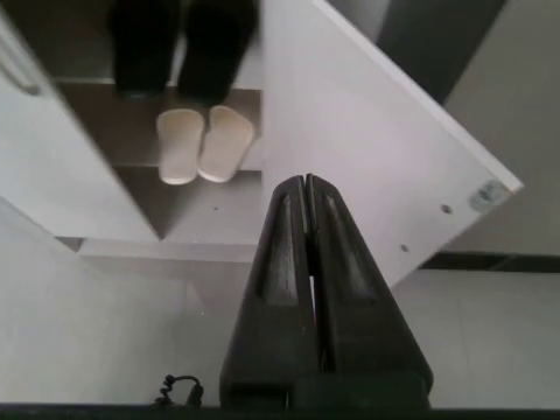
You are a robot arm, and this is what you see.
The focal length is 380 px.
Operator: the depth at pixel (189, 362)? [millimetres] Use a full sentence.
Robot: The depth of pixel (189, 362) is 1015 mm.
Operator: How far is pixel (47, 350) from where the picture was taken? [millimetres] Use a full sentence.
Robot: Looking through the camera, pixel (47, 350) is about 1021 mm away.
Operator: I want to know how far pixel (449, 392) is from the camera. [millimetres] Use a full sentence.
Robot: Pixel (449, 392) has a depth from the camera of 982 mm.
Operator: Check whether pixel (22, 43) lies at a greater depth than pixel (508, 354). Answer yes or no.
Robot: No
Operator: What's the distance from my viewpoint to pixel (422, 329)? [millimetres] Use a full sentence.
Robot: The camera sees pixel (422, 329) at a depth of 1034 mm.
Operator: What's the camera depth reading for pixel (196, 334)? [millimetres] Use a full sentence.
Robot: The camera sees pixel (196, 334) at a depth of 1038 mm.
